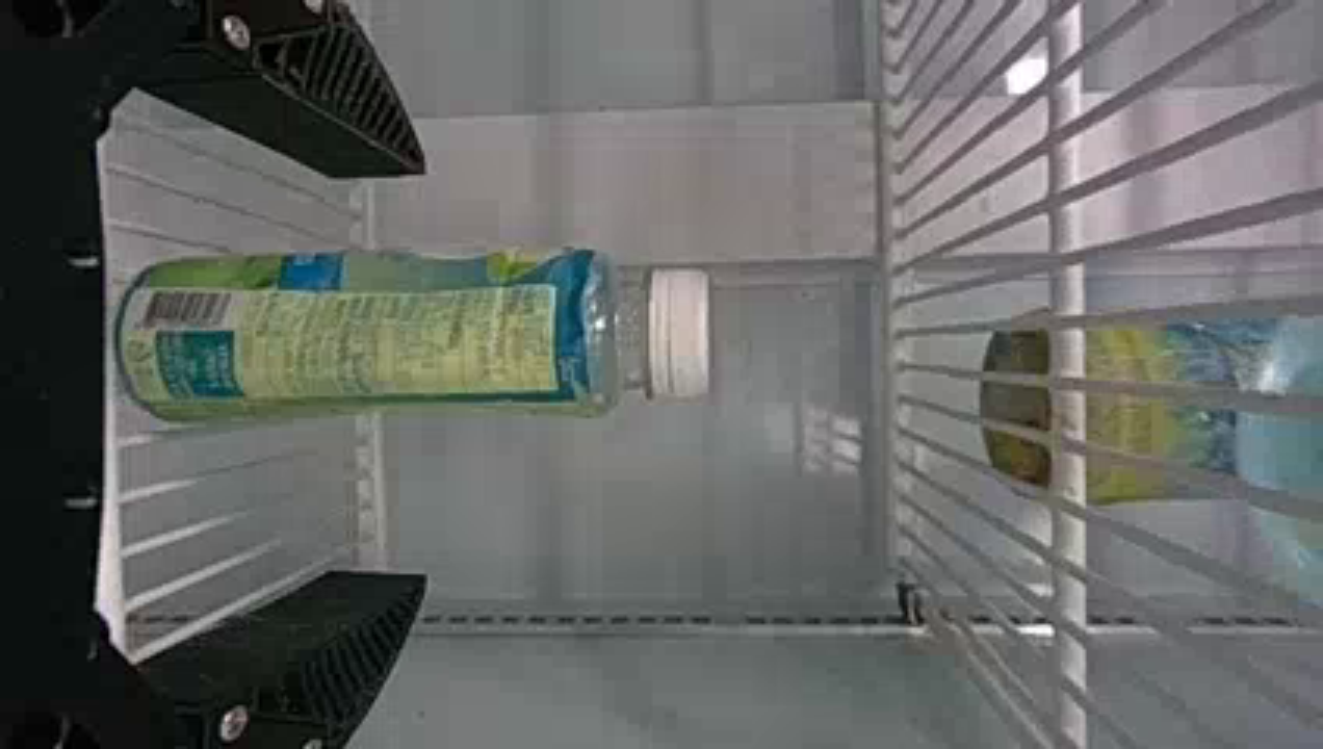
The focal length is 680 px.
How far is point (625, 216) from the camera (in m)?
0.368
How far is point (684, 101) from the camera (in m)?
0.381
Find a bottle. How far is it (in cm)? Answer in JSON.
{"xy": [260, 335], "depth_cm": 19.9}
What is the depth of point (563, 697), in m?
0.279
